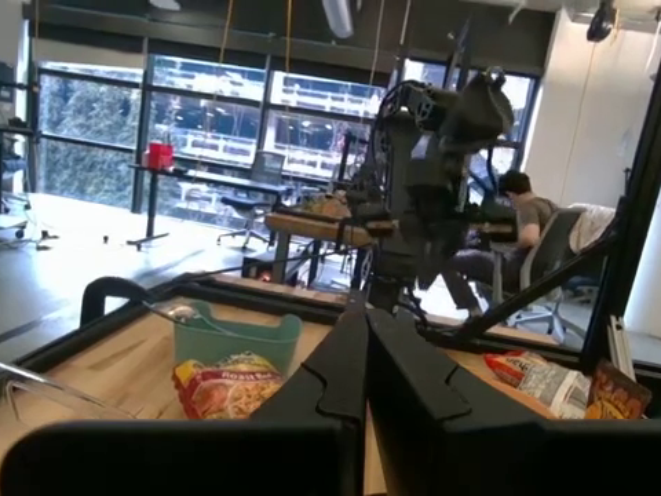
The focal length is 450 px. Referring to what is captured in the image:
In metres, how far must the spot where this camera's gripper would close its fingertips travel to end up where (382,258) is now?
0.617

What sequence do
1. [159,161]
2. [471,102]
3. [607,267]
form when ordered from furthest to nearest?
[159,161] > [607,267] > [471,102]

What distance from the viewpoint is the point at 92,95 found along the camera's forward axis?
4.473 metres

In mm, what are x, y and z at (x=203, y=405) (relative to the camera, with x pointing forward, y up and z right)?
(406, -145, -117)

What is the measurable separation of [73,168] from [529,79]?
456.9cm

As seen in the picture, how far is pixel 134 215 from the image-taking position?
4.614 metres

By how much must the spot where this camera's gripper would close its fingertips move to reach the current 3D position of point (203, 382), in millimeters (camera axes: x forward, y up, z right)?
(314, -108, -131)

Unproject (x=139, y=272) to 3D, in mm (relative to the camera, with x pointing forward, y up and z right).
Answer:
(3757, -205, -1612)

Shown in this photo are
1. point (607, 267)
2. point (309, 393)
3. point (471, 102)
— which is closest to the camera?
point (309, 393)

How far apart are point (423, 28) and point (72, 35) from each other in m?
3.445

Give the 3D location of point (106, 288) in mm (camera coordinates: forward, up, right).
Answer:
(688, -63, -347)

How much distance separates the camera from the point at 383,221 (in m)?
0.549

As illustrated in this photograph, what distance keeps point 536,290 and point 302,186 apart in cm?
378.5

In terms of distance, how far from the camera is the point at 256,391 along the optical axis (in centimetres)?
43.0

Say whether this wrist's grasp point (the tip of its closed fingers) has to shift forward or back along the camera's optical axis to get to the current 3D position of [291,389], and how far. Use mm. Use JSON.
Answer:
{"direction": "back", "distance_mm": 43}

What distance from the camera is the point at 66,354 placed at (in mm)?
519

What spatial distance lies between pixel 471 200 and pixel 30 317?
290.6cm

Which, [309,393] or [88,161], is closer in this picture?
[309,393]

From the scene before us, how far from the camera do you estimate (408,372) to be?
2.85 inches

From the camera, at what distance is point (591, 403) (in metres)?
0.453

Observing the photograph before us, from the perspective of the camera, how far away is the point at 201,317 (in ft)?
1.888

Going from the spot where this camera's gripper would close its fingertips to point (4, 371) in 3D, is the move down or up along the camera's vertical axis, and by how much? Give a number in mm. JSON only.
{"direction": "down", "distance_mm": 102}

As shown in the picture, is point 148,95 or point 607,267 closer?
point 607,267

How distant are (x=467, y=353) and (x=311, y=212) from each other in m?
1.659

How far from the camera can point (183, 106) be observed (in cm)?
442.0

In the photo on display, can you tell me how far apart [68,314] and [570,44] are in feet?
14.533

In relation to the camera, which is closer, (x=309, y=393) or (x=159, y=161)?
(x=309, y=393)
